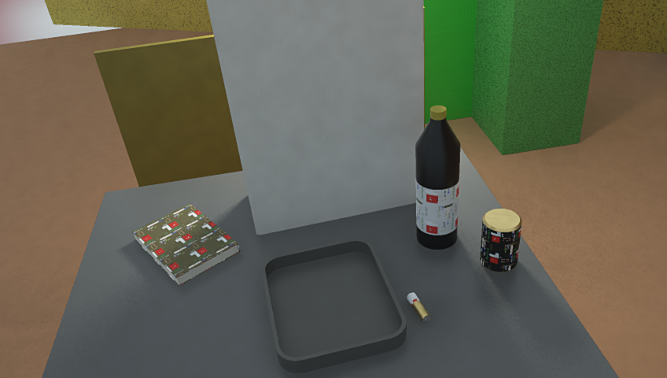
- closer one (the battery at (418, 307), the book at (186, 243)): the battery
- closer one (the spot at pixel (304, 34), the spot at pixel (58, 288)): the spot at pixel (304, 34)
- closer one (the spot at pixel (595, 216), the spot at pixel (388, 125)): the spot at pixel (388, 125)
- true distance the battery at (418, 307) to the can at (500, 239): 0.206 metres
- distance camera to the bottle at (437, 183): 1.121 metres
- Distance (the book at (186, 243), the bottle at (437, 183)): 0.575 metres
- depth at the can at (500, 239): 1.092 metres
